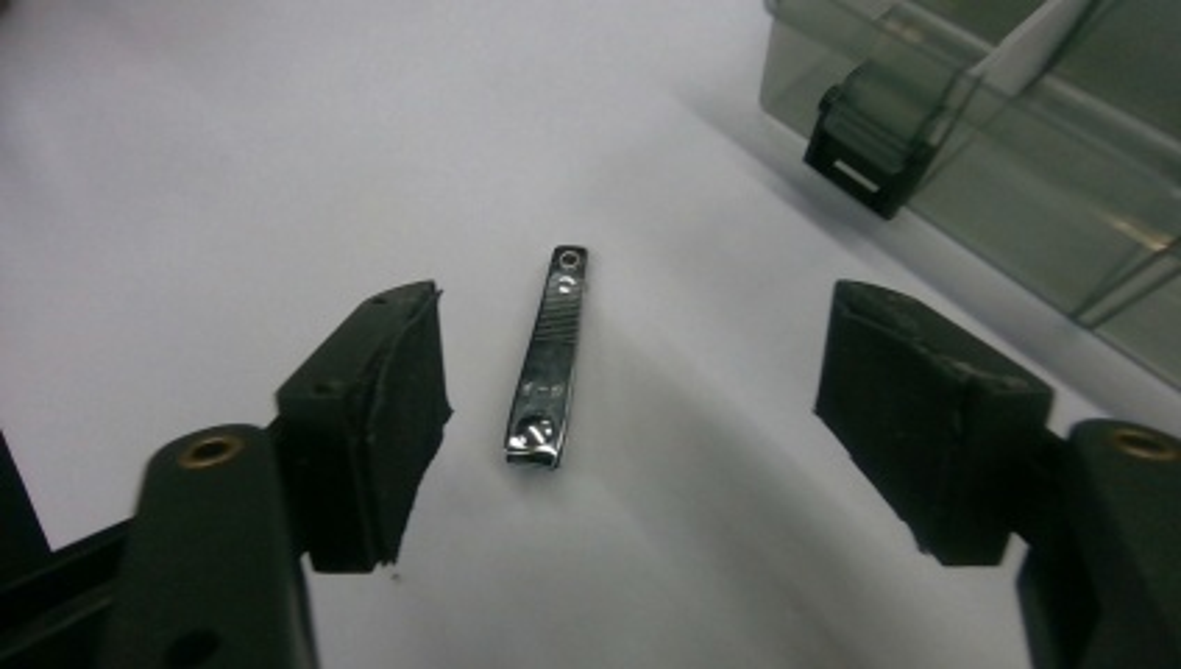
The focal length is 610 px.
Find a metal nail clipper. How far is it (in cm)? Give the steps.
Pixel: (550, 358)
Opposite edges: (526, 349), (576, 358)
Apparent size = √((576 - 526)² + (358 - 349)²) = 51 px
Actual size ≈ 1.2 cm
Depth = focal length · actual size / apparent size = 610 · 1.2 / 51 = 14.4 cm
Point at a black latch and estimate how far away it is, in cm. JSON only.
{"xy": [859, 151], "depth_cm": 13.8}
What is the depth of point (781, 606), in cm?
11.8
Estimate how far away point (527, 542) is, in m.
0.129
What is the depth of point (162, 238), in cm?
17.4
